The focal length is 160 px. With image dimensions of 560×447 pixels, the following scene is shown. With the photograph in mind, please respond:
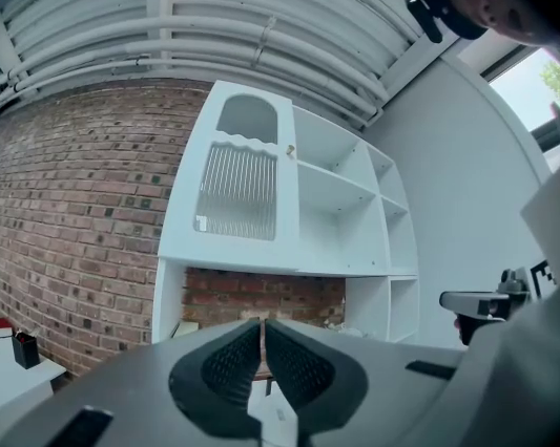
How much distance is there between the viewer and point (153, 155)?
0.601 metres

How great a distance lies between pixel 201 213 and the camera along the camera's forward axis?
1.023ft

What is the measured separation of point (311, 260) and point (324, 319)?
1.047 ft

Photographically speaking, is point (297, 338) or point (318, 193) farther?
point (318, 193)

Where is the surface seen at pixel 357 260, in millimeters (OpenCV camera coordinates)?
(341, 157, 653)

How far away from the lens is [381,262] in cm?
54.6

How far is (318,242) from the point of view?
73.1cm

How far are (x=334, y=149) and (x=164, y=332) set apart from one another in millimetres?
992

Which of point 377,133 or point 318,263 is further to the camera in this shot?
point 377,133

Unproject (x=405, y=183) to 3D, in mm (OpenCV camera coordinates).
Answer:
(972, -326, 1080)

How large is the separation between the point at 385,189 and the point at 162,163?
1.203 metres

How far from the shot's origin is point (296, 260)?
356 mm

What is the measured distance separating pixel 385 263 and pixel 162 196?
931 mm

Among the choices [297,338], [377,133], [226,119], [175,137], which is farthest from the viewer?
[377,133]

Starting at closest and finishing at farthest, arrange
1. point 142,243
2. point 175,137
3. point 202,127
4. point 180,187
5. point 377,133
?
1. point 180,187
2. point 202,127
3. point 142,243
4. point 175,137
5. point 377,133

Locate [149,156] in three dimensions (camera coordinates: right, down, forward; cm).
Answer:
(-61.2, -33.9, 59.1)

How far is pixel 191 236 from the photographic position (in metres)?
0.284

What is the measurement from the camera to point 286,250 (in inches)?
13.97

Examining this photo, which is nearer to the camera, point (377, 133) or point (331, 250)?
point (331, 250)

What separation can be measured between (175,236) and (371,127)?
185.3cm

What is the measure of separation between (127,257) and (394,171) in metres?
1.385

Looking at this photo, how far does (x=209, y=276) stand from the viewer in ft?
1.825

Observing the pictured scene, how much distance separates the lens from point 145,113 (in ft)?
2.104
